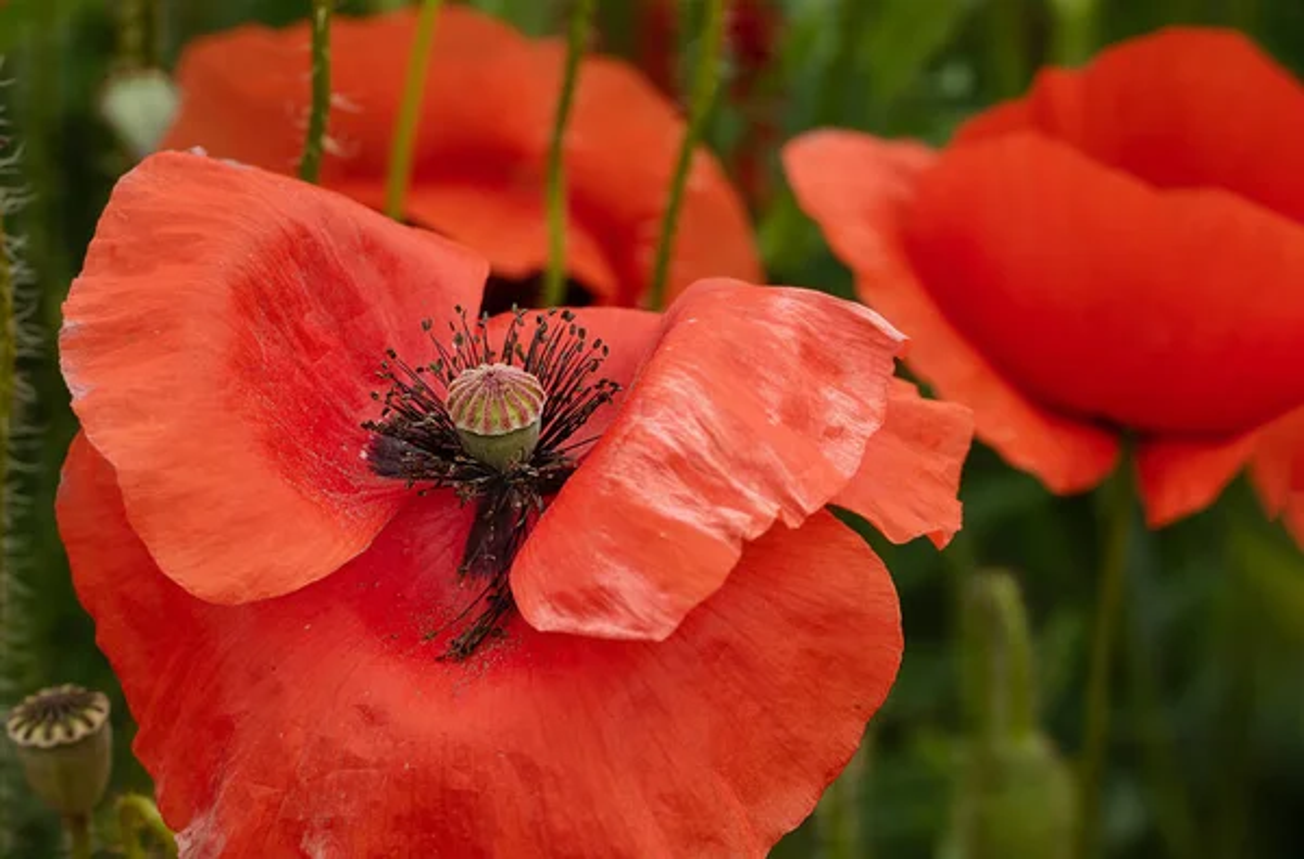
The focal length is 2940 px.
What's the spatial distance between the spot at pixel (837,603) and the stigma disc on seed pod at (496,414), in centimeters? About 3.2 cm, straight-line.
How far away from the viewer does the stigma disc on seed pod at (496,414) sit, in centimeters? Close to 24.3 cm.
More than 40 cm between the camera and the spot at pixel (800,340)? No
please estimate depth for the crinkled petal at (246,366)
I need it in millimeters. It's roughly 243 mm from the lens.
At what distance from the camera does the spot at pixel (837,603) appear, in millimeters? 235 mm.
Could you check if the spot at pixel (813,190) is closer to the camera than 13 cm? No
